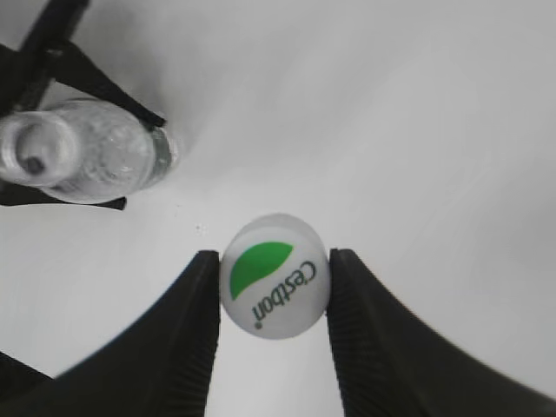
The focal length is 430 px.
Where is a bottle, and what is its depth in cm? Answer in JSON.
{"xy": [62, 161], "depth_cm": 16.7}
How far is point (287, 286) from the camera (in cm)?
10.7
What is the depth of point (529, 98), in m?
0.343
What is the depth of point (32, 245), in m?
0.340
